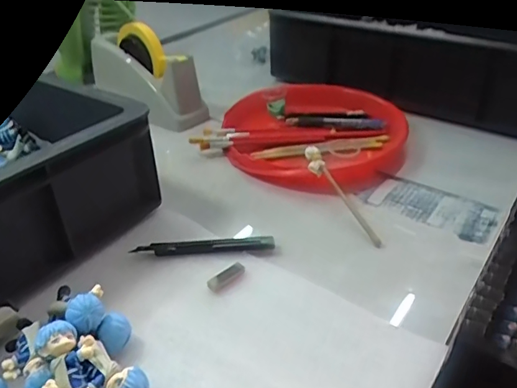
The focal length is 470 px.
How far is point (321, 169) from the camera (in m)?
0.50
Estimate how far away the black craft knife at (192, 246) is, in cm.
46.2
